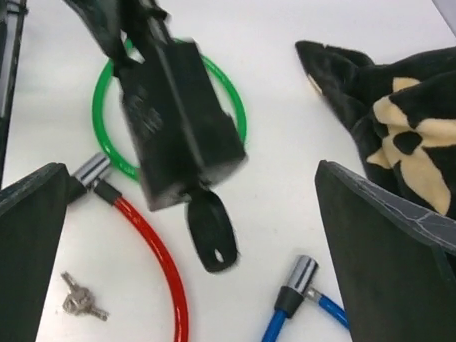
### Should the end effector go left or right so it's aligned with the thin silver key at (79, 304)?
Left

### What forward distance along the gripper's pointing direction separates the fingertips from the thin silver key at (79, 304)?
0.032 m

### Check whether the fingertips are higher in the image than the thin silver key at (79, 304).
Yes

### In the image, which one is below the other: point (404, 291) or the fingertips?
Point (404, 291)

